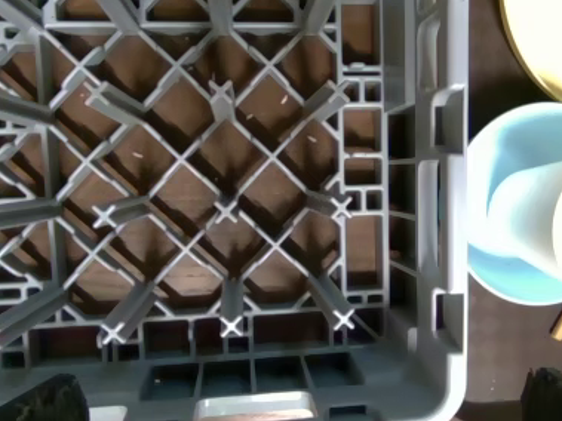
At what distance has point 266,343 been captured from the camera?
1.034ft

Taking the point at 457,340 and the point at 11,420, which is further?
the point at 457,340

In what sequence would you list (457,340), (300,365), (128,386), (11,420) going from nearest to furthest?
1. (11,420)
2. (457,340)
3. (128,386)
4. (300,365)

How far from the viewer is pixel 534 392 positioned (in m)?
0.083

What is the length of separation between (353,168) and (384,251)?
2.25 inches

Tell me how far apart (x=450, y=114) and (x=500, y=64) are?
120mm

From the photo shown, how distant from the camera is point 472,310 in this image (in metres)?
0.330

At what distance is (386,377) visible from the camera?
0.272 metres

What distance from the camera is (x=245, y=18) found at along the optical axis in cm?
29.7

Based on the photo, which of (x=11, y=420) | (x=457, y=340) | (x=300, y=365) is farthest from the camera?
(x=300, y=365)

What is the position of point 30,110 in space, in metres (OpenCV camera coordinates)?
(-0.134, -0.053, 0.263)

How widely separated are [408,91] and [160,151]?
0.153 m

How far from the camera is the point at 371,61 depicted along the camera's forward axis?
30.7 centimetres

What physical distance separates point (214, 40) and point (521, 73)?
0.665 ft

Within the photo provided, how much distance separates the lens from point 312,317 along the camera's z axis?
0.318 m

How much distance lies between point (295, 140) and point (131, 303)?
14.0 cm

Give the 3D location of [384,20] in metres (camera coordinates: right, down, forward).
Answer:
(0.063, -0.116, 0.295)

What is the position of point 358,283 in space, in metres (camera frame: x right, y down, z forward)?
(0.051, 0.049, 0.318)

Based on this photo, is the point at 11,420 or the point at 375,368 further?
the point at 375,368

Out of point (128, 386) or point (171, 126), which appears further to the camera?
point (171, 126)

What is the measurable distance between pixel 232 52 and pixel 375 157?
111mm

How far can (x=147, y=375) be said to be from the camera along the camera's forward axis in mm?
286

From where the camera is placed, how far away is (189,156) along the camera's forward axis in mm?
290
